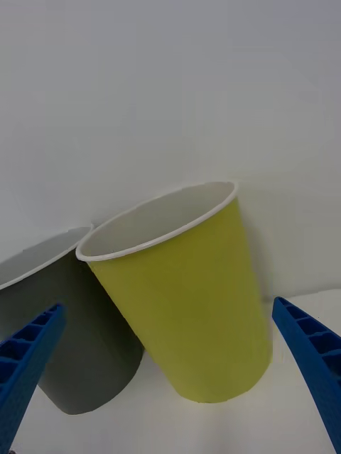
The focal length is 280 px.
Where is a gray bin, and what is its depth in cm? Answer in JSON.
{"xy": [85, 355], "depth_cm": 37.2}
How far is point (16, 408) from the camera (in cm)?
9.1
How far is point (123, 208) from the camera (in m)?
0.459
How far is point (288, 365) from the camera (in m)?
0.340
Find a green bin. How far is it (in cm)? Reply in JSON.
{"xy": [192, 333], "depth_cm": 29.5}
